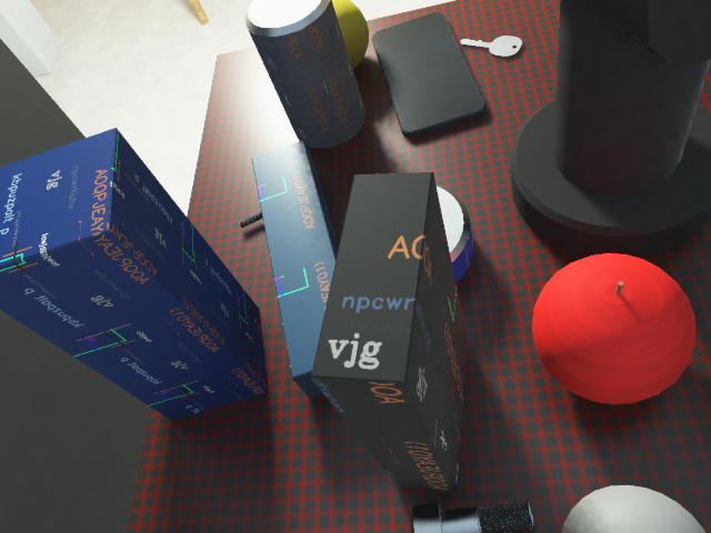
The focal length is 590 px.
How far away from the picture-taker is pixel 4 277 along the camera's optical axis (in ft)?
0.845

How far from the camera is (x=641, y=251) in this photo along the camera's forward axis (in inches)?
14.80

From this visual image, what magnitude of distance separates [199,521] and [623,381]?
10.26 inches

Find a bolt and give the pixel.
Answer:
[470,519]

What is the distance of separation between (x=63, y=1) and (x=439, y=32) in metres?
2.137

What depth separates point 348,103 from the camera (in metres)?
0.483

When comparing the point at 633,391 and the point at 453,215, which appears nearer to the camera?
the point at 633,391

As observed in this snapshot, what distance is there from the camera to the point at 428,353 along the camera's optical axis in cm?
24.1

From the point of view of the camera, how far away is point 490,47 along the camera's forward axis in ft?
1.733

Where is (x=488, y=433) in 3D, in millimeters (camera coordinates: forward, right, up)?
(349, 79, -99)

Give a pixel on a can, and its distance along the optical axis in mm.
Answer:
[308, 68], 440 mm

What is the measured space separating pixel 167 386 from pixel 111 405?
0.410m

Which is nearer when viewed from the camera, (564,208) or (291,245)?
(564,208)

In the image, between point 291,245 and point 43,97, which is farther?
point 43,97

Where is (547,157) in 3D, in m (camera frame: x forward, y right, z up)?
(0.405, 0.132, 0.075)

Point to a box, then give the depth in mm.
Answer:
[397,331], 212 mm

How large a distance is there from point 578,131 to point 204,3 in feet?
6.103

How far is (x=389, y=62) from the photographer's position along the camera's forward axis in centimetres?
54.3

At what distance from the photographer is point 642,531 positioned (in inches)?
9.75

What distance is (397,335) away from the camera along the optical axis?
211 millimetres
